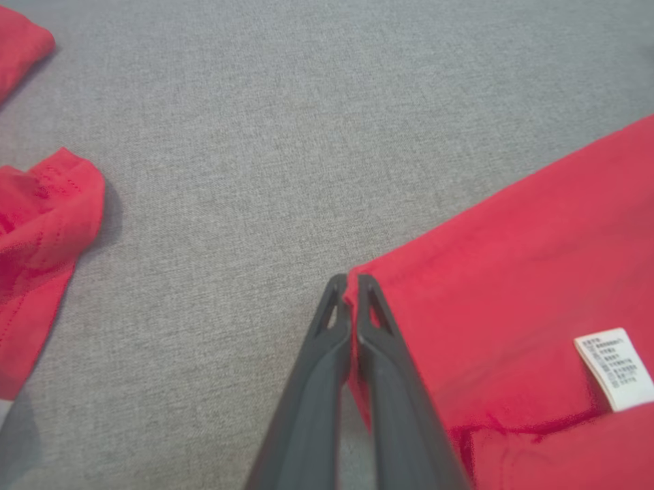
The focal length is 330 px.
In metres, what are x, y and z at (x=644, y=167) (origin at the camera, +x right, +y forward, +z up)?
(0.168, 0.158, 0.042)

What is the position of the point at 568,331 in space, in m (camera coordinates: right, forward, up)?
(0.103, 0.130, -0.037)

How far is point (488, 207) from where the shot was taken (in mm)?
150

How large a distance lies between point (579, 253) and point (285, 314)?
0.450ft

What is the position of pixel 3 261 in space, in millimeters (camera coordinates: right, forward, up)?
(-114, 123, -6)

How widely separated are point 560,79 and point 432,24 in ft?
0.289

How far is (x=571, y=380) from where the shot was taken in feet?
0.398

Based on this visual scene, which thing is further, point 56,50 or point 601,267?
point 56,50

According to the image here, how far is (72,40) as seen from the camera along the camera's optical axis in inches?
8.43

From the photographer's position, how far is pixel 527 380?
12.2 cm

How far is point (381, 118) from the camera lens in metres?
0.176

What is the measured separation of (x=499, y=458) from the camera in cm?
10.7

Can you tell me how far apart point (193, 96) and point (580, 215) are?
20.7 centimetres

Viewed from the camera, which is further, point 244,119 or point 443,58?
point 443,58

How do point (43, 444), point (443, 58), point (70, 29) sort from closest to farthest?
1. point (43, 444)
2. point (443, 58)
3. point (70, 29)

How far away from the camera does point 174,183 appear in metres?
0.161

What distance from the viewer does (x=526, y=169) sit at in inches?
6.36

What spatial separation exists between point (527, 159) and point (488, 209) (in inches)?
1.67

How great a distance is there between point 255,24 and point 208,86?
0.209ft

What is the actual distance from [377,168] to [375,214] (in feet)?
0.084

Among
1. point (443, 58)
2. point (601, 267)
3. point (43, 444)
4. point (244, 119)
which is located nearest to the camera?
point (43, 444)

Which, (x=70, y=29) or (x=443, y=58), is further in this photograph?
(x=70, y=29)

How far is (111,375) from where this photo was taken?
0.129 m
